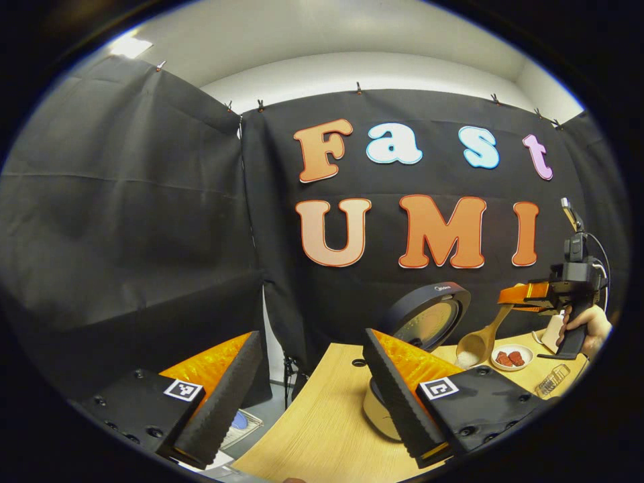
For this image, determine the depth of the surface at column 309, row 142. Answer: 34.5 inches
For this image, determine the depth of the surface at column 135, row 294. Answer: 14.6 inches
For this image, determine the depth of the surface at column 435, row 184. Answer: 28.9 inches
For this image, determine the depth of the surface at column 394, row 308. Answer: 13.8 inches
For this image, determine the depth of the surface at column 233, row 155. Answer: 34.7 inches
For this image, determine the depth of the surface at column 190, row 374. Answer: 2.9 inches
